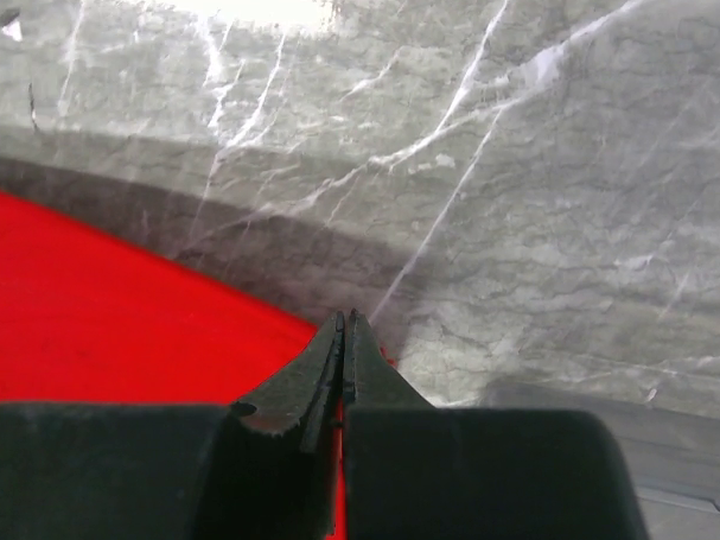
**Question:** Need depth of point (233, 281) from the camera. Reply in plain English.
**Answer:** The depth at point (233, 281) is 252 millimeters.

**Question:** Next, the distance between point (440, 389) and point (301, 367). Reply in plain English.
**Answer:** The estimated distance from point (301, 367) to point (440, 389) is 187 millimeters.

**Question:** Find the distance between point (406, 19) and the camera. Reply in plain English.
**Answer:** Point (406, 19) is at a depth of 189 millimeters.

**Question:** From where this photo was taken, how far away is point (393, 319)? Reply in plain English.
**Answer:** The z-distance from the camera to point (393, 319) is 252 millimeters.

